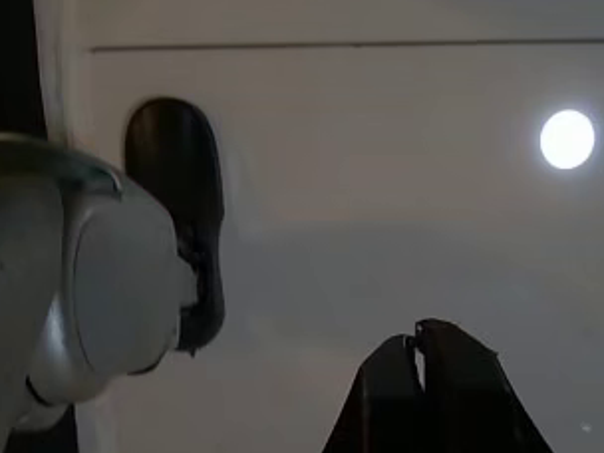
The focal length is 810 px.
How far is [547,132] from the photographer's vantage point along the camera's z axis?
2.060ft

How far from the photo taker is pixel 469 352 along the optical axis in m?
0.09

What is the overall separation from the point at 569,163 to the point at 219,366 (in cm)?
32.6

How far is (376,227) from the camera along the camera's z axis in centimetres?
64.4

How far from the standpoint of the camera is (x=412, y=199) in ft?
2.10

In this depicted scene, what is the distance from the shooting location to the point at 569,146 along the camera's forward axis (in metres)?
0.63

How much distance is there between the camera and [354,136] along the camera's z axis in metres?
0.63

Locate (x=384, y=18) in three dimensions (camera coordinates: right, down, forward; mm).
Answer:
(63, -158, 610)

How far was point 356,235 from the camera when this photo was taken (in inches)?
25.41

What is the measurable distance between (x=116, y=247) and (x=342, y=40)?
35.3 centimetres

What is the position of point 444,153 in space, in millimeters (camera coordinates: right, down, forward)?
(113, -57, 632)

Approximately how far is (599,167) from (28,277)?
1.691 ft

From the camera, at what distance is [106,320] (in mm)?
299

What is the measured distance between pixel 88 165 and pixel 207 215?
0.31 m

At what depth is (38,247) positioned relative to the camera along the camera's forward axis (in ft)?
0.80

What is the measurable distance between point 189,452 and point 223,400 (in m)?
0.05

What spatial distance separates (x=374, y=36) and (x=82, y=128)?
9.20 inches

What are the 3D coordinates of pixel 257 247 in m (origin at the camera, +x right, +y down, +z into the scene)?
(-0.035, 0.016, 0.648)
